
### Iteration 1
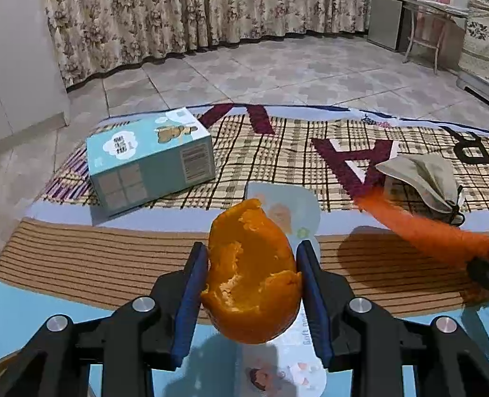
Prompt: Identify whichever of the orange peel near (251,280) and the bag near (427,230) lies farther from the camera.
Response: The bag.

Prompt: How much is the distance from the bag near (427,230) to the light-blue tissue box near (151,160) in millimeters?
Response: 212 mm.


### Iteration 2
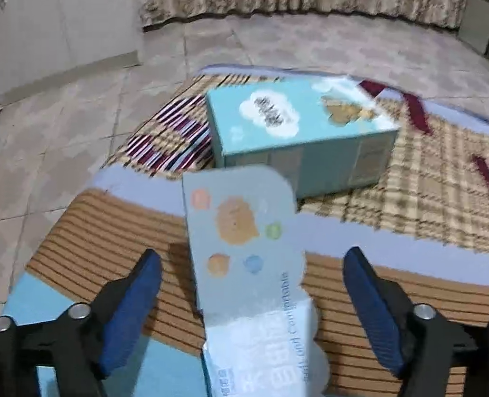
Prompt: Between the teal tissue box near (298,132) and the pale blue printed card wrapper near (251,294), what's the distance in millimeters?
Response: 87 mm.

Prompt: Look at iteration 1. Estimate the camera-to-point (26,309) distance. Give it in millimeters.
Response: 167 mm.


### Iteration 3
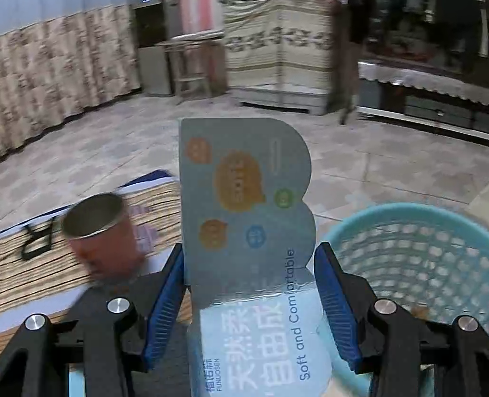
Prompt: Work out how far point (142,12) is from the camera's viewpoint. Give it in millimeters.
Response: 2243 mm.

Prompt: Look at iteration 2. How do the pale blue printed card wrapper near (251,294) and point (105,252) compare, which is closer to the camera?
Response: The pale blue printed card wrapper near (251,294).

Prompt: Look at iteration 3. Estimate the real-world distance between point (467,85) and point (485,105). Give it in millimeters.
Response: 211 mm.

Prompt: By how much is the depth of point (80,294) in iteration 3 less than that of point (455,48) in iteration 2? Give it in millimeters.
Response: 1453 mm.

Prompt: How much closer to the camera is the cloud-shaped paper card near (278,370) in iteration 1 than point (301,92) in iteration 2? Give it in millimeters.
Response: 34 mm.

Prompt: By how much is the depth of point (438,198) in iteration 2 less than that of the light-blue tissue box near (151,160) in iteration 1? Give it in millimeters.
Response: 50 mm.

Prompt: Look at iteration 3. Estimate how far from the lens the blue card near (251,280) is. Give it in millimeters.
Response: 113 mm.

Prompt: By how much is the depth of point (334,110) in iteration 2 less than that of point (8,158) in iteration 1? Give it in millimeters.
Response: 1008 mm.

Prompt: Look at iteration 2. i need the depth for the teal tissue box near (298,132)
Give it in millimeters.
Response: 153 mm.

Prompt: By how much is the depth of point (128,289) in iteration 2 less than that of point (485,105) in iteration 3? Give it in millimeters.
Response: 1315 mm.

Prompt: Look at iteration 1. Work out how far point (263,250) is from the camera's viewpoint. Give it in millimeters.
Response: 104 mm.

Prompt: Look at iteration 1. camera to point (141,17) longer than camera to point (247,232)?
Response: Yes.

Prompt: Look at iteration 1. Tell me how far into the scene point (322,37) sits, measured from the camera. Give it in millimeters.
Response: 2392 mm.

